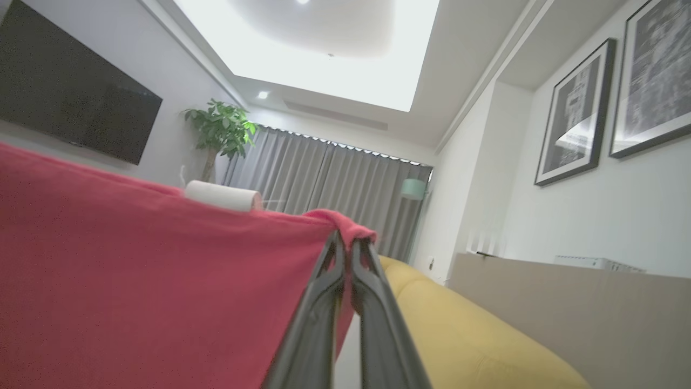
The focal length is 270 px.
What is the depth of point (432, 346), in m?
0.677
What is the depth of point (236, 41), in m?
2.673
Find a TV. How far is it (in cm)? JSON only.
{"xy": [70, 98], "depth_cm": 181.6}
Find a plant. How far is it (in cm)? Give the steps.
Pixel: (222, 123)
Endpoints: (197, 143), (255, 127)
Span in pixels = √((255 − 197)² + (143 − 127)²) = 60 px
Physical span ≈ 74.9 cm
Depth = focal length × physical span ÷ span in pixels = 270 × 74.9 ÷ 60 = 337.1 cm
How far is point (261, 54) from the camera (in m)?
2.781
